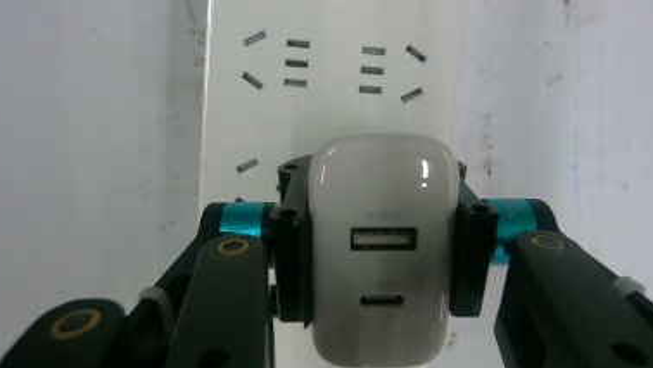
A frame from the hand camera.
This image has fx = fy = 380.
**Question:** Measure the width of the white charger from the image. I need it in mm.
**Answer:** ~33 millimetres

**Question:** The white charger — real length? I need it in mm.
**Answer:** ~59 millimetres

